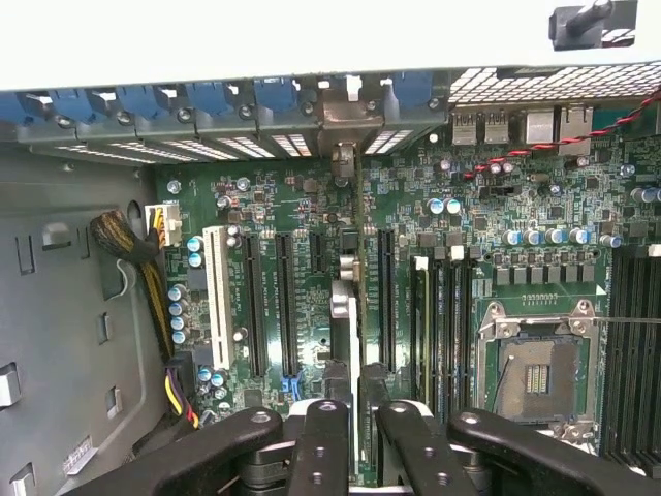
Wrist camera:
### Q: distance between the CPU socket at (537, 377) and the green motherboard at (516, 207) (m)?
0.110 meters.

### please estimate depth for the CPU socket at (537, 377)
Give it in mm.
258 millimeters.

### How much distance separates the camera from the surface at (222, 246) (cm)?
24.0 centimeters.

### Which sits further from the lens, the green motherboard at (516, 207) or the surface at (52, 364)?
The green motherboard at (516, 207).

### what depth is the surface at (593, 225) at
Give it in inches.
9.7 inches.

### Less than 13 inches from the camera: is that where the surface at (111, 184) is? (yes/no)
Yes.

